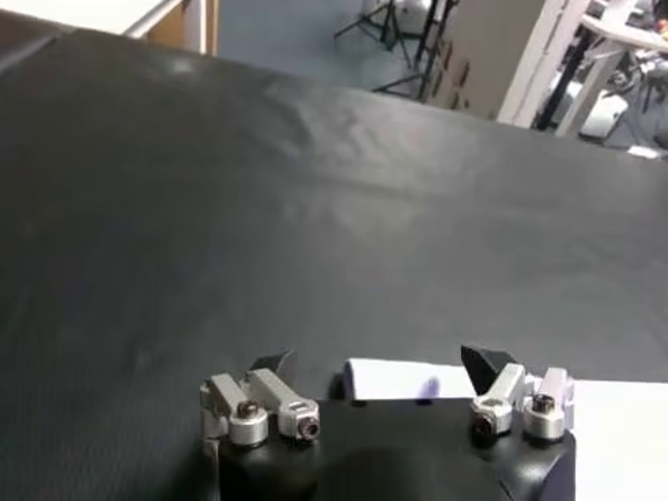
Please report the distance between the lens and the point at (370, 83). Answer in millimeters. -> 2572 mm
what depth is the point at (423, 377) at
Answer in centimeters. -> 24.7 cm
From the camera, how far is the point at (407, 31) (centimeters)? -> 326.5 cm
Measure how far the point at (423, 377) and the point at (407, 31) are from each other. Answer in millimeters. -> 3491 mm
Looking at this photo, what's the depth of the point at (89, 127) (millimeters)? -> 368 mm
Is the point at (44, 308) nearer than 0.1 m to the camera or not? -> nope
